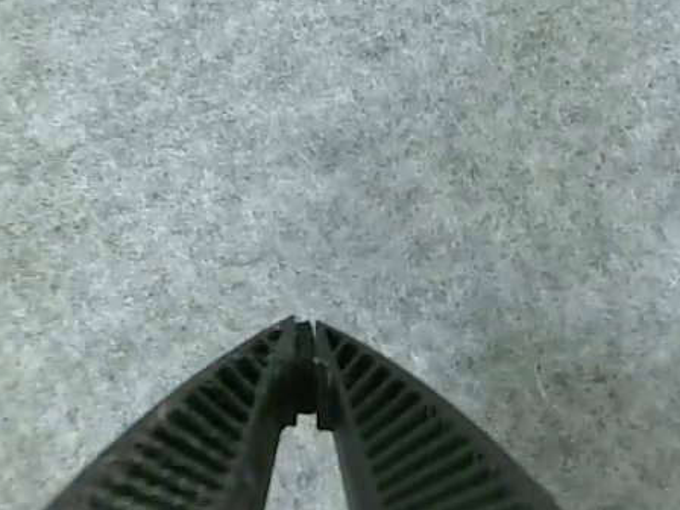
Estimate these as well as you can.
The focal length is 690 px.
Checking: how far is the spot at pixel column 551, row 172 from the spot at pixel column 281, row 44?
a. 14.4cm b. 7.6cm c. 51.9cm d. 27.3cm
b
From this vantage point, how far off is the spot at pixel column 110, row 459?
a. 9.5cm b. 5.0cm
a
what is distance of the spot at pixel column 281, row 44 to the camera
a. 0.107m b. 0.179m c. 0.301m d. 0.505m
b
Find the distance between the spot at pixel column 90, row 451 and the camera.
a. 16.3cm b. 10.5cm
a
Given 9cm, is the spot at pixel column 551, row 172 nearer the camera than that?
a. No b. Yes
a
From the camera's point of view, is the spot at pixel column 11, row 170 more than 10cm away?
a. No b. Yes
b
